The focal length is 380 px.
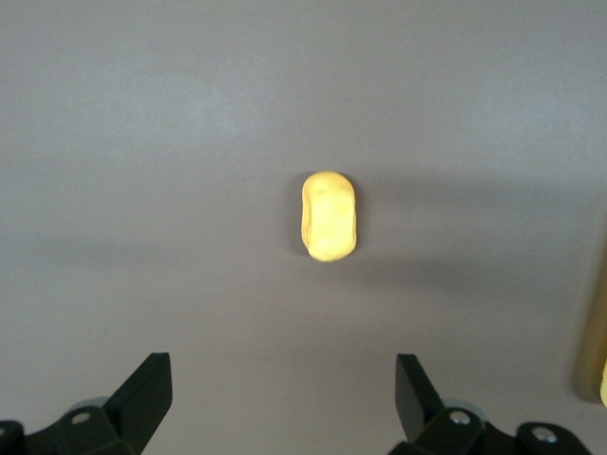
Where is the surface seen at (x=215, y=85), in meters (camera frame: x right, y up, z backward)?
(-0.091, 0.148, -0.399)

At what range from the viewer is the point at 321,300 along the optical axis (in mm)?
439

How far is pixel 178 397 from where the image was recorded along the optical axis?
47.4cm

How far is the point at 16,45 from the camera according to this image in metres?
0.403

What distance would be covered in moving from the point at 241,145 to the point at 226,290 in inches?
6.51

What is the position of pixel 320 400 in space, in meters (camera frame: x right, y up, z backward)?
(0.021, -0.212, -0.464)

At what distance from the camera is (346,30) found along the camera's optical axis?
382mm

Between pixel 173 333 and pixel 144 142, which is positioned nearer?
pixel 144 142

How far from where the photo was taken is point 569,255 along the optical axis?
412 millimetres

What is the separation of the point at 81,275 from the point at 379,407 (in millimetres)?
391

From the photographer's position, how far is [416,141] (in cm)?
39.9

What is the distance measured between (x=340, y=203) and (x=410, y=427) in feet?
0.842

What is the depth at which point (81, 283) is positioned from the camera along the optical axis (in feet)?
1.484

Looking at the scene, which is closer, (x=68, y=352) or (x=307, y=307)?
(x=307, y=307)

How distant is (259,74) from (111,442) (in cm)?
37.0

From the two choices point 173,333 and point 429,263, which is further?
point 173,333

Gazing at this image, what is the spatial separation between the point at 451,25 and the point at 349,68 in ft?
0.350

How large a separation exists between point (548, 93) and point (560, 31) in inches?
2.26

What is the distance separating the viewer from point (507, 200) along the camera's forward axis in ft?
1.327

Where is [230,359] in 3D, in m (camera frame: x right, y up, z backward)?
(-0.088, -0.160, -0.460)

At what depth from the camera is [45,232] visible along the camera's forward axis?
1.452 ft
